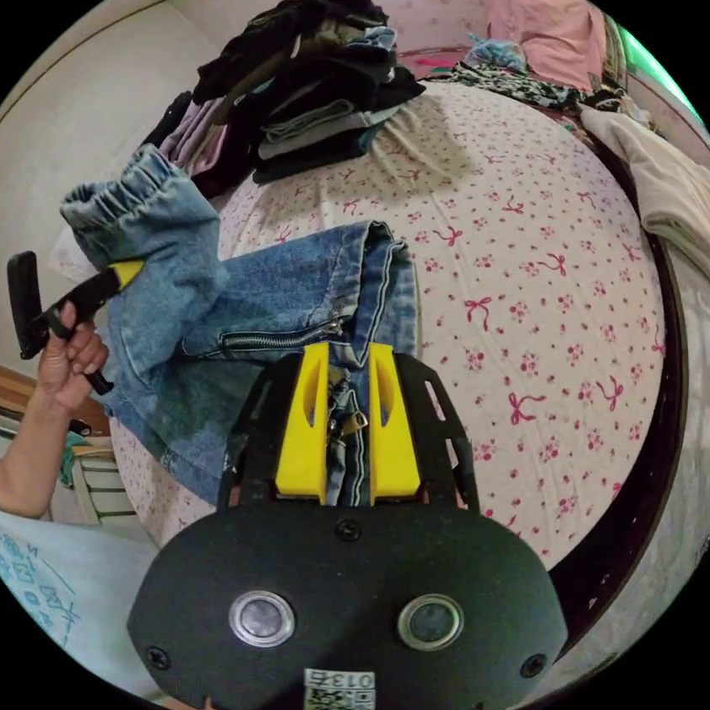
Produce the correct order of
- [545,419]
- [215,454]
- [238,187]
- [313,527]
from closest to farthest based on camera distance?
[313,527] < [545,419] < [215,454] < [238,187]

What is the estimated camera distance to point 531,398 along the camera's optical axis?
0.605ft

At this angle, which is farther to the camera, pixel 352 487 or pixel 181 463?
pixel 181 463

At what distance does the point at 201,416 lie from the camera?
10.98 inches

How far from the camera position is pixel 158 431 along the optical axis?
0.295 metres

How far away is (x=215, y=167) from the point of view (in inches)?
18.18

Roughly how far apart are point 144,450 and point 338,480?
0.494 metres

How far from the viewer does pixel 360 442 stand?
0.696 ft

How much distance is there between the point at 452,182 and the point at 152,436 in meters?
0.637

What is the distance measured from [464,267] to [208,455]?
1.255 feet

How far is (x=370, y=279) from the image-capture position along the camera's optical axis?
24.5 cm

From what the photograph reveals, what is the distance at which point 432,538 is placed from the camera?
44 mm

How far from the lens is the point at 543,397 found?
7.10 inches

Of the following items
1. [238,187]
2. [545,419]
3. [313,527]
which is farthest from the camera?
[238,187]

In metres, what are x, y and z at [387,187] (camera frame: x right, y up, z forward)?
(0.054, 0.264, 0.320)

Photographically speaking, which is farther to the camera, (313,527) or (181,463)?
(181,463)

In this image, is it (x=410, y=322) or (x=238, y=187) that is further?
(x=238, y=187)

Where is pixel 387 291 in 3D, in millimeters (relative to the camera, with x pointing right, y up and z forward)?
(34, 67, 244)

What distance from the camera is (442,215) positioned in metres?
0.271

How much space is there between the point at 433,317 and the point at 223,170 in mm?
708

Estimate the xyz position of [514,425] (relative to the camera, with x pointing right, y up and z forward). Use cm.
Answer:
(14.7, -6.4, 18.5)

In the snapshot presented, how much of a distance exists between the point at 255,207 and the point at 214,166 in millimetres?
240

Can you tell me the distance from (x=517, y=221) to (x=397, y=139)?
0.315m
